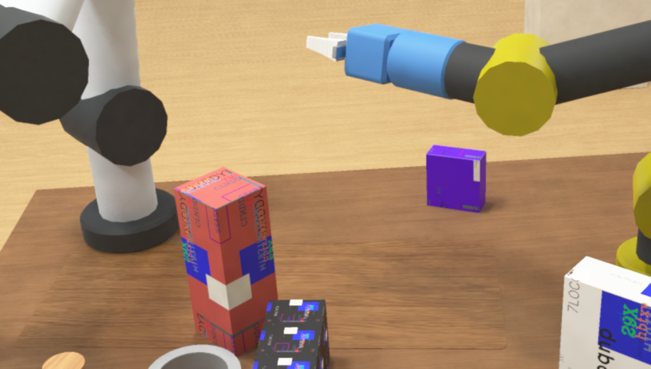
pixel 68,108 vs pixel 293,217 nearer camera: Pixel 68,108.
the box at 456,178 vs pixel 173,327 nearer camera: Pixel 173,327.
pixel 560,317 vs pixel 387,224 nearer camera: Pixel 560,317.
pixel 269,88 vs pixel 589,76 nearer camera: Pixel 589,76.
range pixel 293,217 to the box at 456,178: 9 in.
